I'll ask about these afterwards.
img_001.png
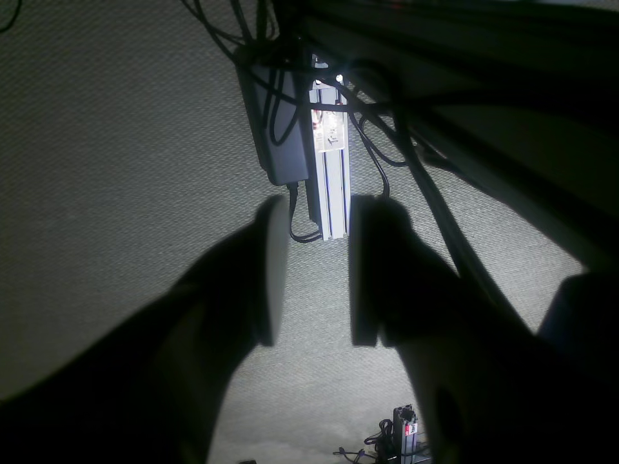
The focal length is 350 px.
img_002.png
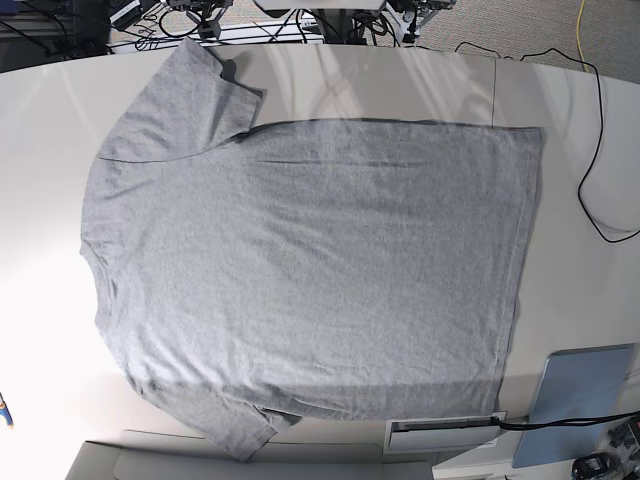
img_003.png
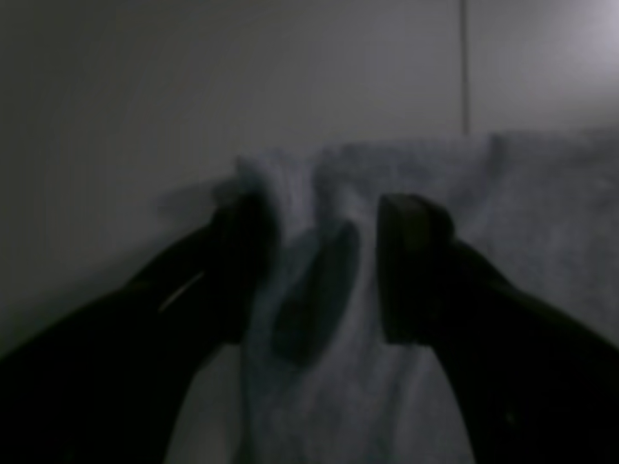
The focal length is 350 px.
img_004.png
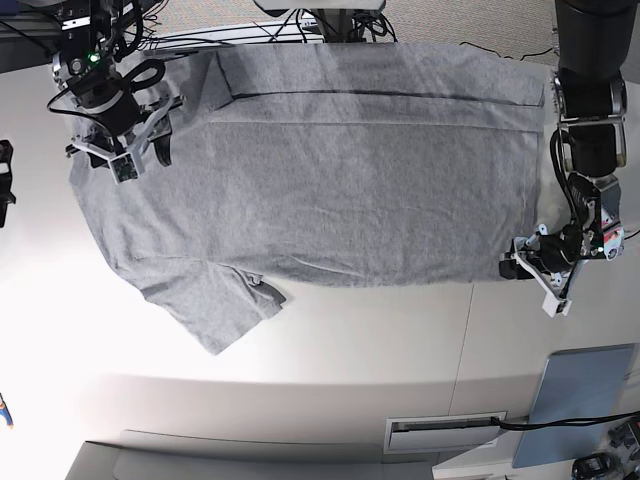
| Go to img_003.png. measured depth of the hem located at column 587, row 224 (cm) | 15.2 |
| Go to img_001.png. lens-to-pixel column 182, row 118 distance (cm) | 58.1 |
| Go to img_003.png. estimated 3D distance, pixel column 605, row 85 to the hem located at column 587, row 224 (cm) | 6.9 |
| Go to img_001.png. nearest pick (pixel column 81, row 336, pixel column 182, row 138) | pixel column 182, row 138 |
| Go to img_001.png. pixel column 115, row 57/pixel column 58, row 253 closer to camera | pixel column 115, row 57 |
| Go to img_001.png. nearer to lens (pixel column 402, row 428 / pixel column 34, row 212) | pixel column 34, row 212 |
